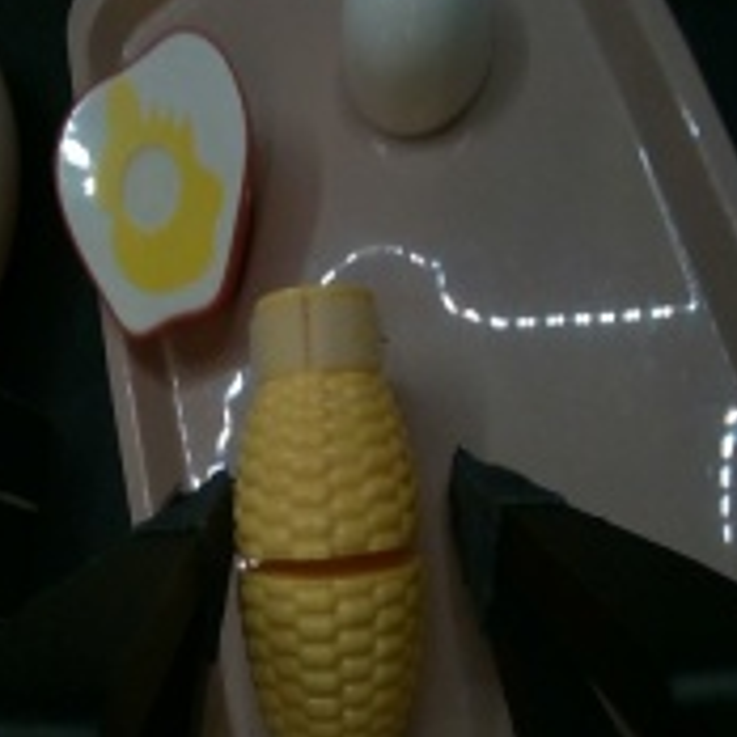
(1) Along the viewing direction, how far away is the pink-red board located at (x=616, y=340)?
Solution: 15.5 centimetres.
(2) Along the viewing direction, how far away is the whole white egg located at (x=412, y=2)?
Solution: 16.0 centimetres.
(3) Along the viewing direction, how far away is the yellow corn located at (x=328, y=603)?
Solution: 11.6 centimetres.
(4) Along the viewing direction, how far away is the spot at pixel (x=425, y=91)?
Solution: 16.4 centimetres.
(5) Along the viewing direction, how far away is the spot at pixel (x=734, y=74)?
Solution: 16.9 centimetres.
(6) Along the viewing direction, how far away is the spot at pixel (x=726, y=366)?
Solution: 14.7 centimetres.
